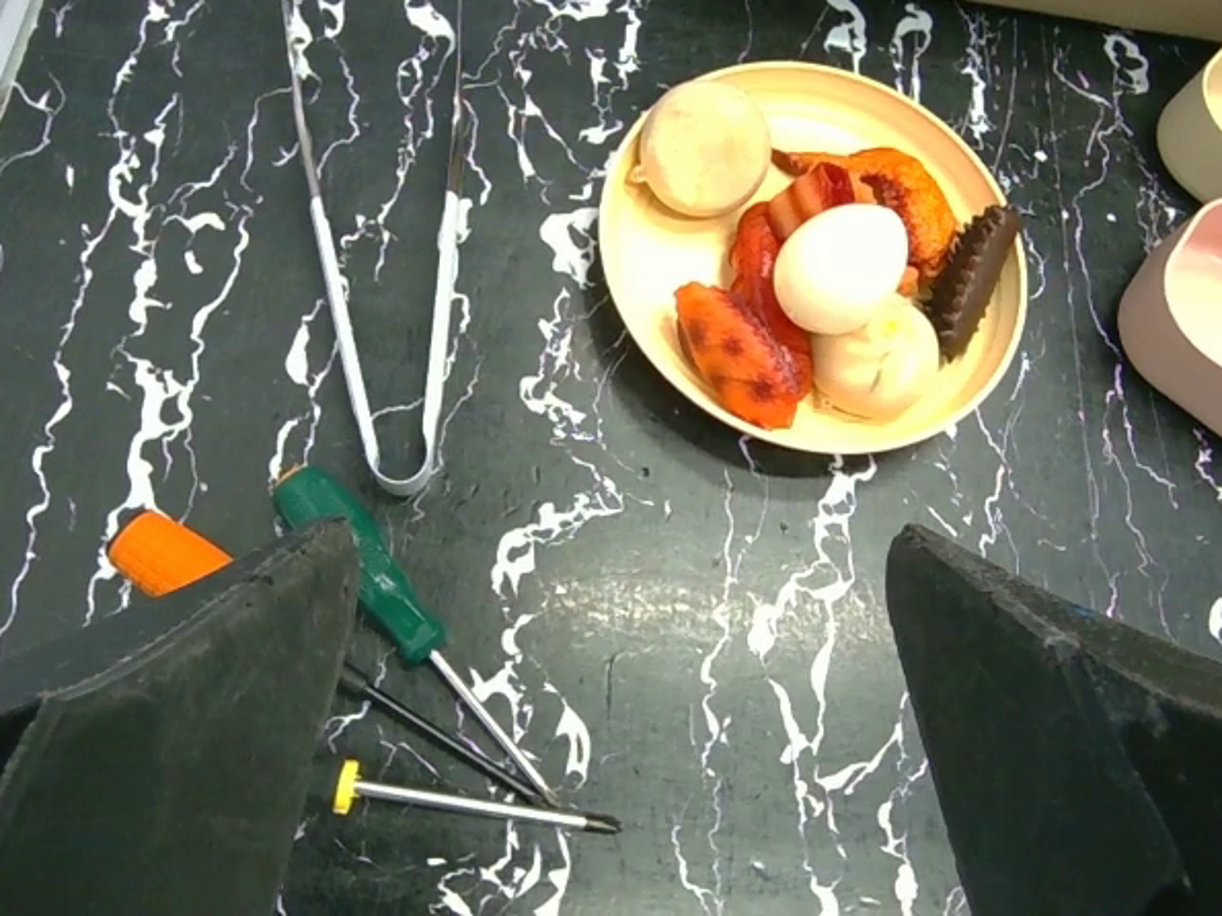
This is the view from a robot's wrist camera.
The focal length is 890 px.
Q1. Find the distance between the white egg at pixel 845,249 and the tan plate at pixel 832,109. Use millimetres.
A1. 122 mm

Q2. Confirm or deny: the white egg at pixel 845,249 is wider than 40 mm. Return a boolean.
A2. true

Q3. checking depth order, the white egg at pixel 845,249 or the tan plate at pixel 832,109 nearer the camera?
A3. the white egg

